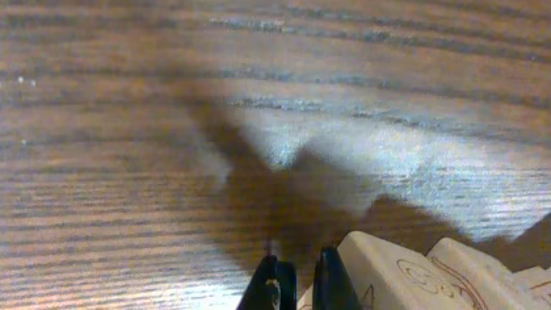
point <505, 30> observed depth (centimetres) = 9
point <120, 101> camera distance (centimetres) = 7
viewer distance to point <9, 82> (centimetres) = 6
point <319, 45> depth from viewpoint (centimetres) = 8
